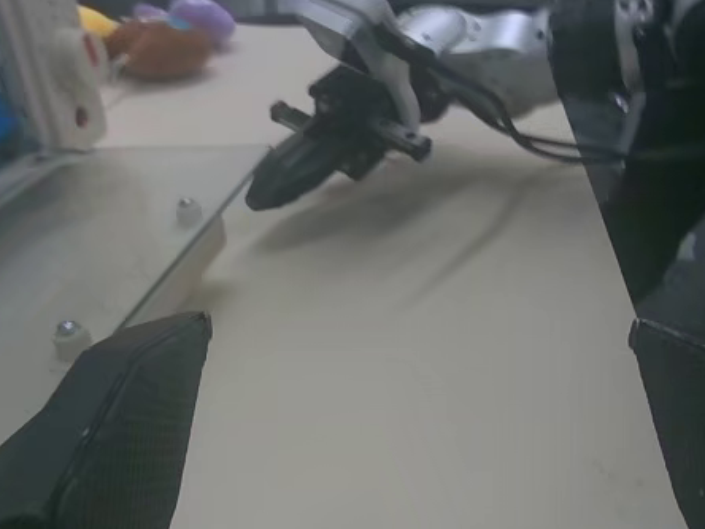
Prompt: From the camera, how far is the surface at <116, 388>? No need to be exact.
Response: About 0.07 m from the camera.

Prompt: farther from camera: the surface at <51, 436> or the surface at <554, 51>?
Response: the surface at <554, 51>

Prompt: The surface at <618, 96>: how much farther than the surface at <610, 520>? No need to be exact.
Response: 0.18 m more distance.

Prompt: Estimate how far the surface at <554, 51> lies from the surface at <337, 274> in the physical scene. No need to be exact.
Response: About 0.20 m, straight-line.

